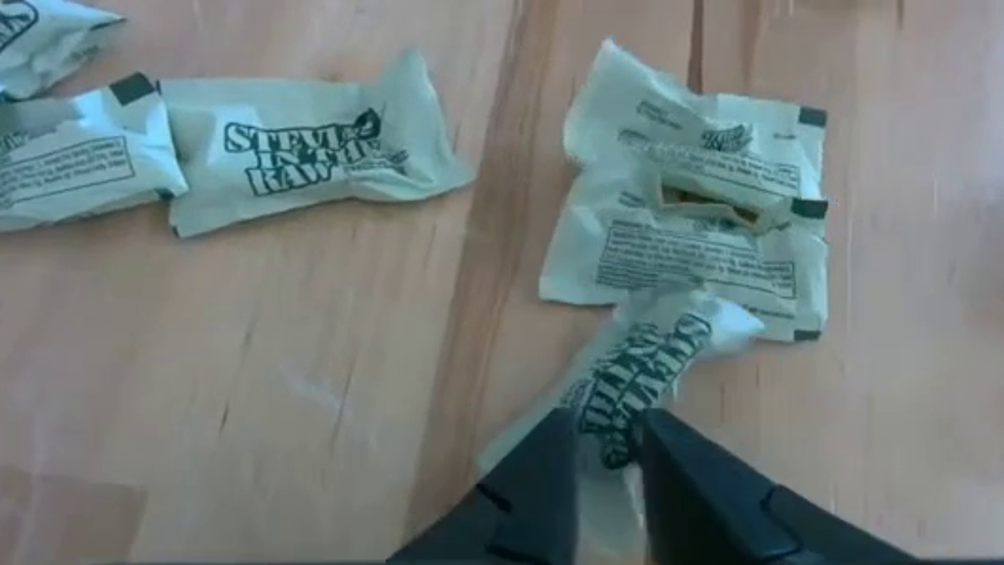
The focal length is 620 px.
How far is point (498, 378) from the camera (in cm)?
11.7
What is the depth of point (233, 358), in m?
0.111
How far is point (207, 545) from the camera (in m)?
0.102
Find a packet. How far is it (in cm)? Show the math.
Position in the image: (292, 144)
Opposite edges: (181, 158), (442, 124)
Apparent size = √((442 - 181)² + (158 - 124)²) = 263 px
Real size ≈ 4.9 cm
Depth = focal length × real size / apparent size = 620 × 4.9 / 263 = 11.6 cm
